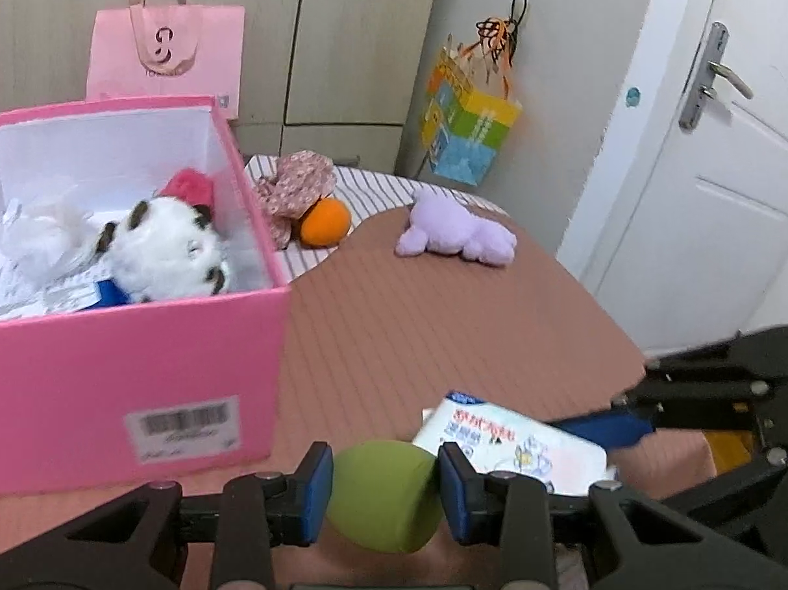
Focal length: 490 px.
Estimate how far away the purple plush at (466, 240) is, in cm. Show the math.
True span ~ 10.1 cm
Endpoints: (410, 220), (513, 257)
Apparent span = sqrt((513 - 410)**2 + (257 - 220)**2) = 109 px
Distance from the camera = focal length * true span / apparent span = 490 * 10.1 / 109 = 45.4 cm
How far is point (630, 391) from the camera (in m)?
0.19
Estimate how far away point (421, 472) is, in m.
0.15
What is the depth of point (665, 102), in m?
0.64
